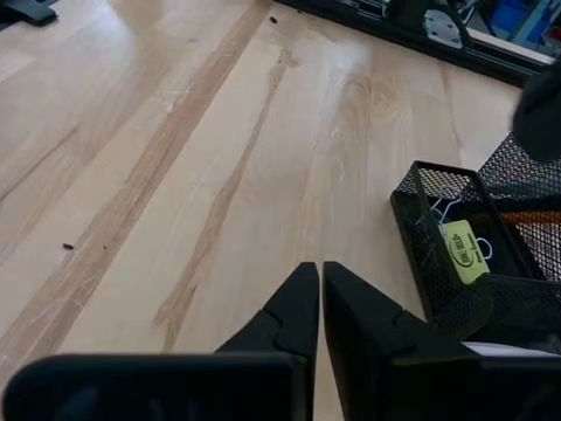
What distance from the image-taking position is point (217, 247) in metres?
0.228

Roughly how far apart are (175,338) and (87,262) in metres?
0.064

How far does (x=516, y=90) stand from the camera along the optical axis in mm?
501

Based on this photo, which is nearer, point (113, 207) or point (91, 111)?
point (113, 207)

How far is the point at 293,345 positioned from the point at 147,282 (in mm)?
160

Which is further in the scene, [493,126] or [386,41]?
[386,41]

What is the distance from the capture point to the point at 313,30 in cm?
47.0

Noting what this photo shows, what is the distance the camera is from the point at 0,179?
221 mm

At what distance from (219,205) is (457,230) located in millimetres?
151

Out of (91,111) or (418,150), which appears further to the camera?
(418,150)

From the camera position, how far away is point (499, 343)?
0.207m

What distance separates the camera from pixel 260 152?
0.963 feet

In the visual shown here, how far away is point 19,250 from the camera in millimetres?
196

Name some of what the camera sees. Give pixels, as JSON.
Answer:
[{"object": "black mesh organizer", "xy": [513, 263]}]

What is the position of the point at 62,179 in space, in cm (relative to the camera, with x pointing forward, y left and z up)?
(23.2, 13.4, 1.9)

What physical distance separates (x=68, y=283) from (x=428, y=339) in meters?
0.186

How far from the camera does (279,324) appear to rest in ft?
0.222

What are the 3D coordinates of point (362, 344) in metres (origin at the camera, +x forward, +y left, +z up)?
(0.067, -0.015, -0.024)
